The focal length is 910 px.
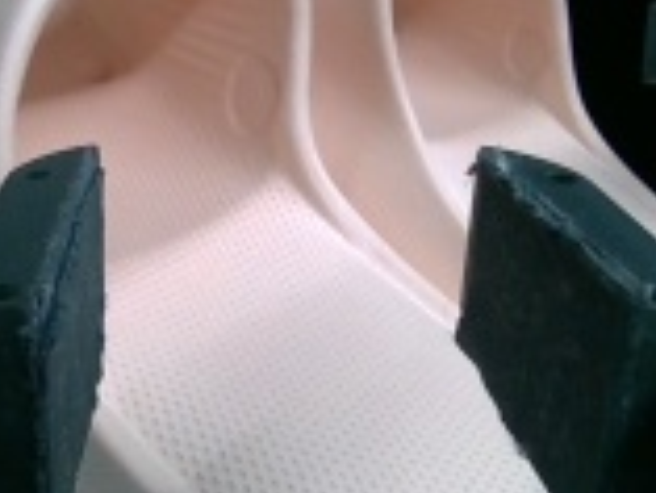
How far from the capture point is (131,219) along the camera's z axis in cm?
17.8

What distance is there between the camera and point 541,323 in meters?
0.090

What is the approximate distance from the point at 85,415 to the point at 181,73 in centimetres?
13.2

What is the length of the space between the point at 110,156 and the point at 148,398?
73 mm

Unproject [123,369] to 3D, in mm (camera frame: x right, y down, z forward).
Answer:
(-32, 19, 143)

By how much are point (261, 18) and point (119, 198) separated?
48 mm

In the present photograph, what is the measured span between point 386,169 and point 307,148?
2.6cm

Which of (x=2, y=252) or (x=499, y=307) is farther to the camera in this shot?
(x=499, y=307)

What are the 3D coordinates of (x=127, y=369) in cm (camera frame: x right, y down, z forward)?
(-3.2, 1.9, 14.3)

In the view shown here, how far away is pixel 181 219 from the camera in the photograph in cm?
18.2

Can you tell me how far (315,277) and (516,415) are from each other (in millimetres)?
85

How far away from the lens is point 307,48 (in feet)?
0.616

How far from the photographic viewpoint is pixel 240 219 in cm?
18.5

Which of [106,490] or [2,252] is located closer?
[2,252]

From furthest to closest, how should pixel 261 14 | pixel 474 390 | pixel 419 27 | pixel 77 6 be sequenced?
1. pixel 419 27
2. pixel 77 6
3. pixel 261 14
4. pixel 474 390

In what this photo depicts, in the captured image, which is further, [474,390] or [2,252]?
[474,390]

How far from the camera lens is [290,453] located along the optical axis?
141mm

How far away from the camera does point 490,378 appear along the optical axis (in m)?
0.101

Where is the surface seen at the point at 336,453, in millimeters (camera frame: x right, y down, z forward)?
(1, 31, 144)

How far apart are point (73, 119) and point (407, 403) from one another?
101 mm

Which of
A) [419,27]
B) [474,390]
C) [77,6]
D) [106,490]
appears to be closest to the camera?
[106,490]

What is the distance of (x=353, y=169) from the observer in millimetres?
210

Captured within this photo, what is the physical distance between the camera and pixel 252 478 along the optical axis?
136 millimetres
